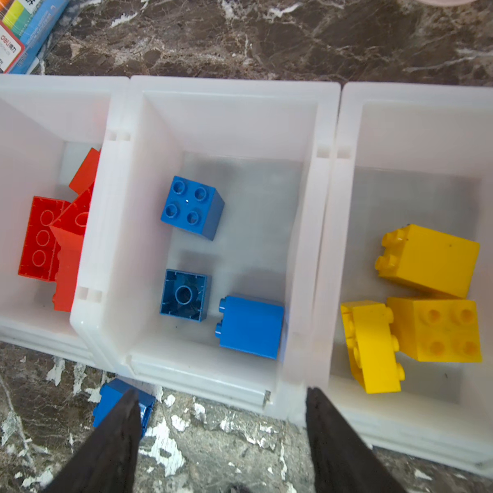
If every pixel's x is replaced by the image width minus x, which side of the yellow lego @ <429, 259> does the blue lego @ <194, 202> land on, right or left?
right

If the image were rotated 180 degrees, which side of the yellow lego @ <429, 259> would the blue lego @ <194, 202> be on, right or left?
right

